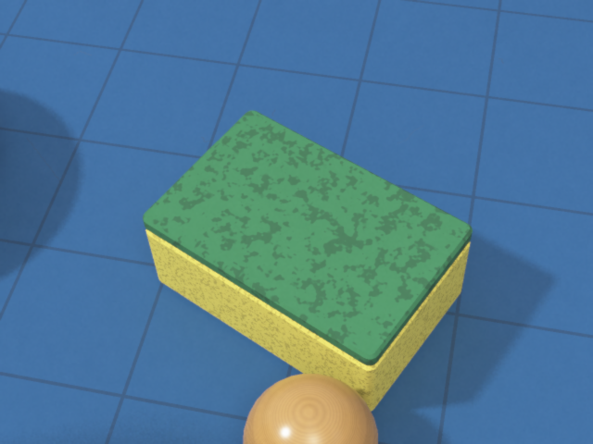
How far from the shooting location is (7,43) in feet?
1.40

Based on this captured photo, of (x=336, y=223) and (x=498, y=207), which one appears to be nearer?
(x=336, y=223)

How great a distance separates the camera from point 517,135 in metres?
0.39

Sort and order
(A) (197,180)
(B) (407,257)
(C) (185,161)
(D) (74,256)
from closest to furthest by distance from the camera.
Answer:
(B) (407,257) < (A) (197,180) < (D) (74,256) < (C) (185,161)

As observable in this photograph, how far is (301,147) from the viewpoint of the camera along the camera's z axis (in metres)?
0.34

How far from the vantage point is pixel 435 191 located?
0.37 m

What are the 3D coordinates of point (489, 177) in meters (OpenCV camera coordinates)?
(0.073, -0.017, 0.374)

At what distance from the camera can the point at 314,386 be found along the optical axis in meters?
0.28

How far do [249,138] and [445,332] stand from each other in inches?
3.69

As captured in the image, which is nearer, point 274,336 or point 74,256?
point 274,336

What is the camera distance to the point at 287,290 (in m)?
0.30

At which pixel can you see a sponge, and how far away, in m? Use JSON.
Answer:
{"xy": [309, 253], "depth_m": 0.309}

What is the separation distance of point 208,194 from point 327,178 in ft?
0.13

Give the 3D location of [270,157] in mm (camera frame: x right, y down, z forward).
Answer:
(-9, -22, 333)

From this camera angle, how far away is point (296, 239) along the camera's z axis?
313 millimetres

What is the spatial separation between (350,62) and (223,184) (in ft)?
0.36

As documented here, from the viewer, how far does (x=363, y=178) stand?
0.33 metres

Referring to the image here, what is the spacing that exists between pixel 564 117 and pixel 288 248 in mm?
143
